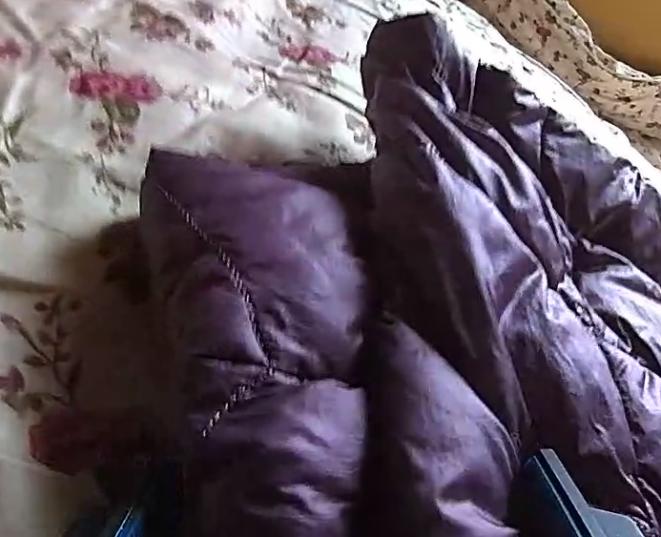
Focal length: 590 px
Need the camera-distance difference: pixel (544, 86) minus pixel (294, 30). Report lengths in mm.
356
Need the camera-distance difference: pixel (47, 45) minus pixel (441, 397). Report lengths in mm.
69
Need the camera-distance difference: pixel (88, 357) minus pixel (325, 532). Report lengths in mm.
36
Find the distance between pixel (404, 298) and the camera. Report lengths in mm.
121
Tell me the distance between pixel (47, 45) and pixel (88, 357). Report lengths in mm.
115
Now find how far pixel (544, 86) is from pixel (441, 397). Report lengths in mm.
619
How distant is pixel (294, 30) from pixel (325, 532) (mm)?
245
